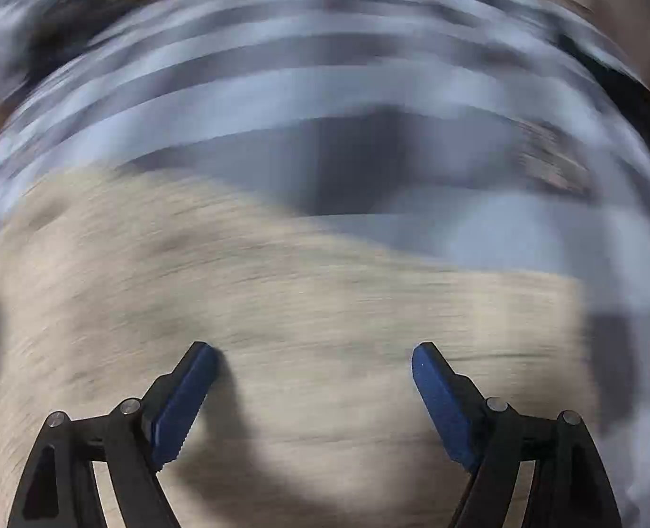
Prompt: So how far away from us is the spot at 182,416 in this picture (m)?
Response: 0.079 metres.

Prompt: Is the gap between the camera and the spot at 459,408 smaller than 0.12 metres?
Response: Yes.

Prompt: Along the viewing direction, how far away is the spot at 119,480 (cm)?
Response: 3.8 centimetres.

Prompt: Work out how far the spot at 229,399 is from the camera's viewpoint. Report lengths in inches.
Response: 4.6 inches.

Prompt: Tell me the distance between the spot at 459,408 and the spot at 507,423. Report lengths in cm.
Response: 1.7 centimetres.

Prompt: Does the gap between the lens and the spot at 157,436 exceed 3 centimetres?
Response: Yes.

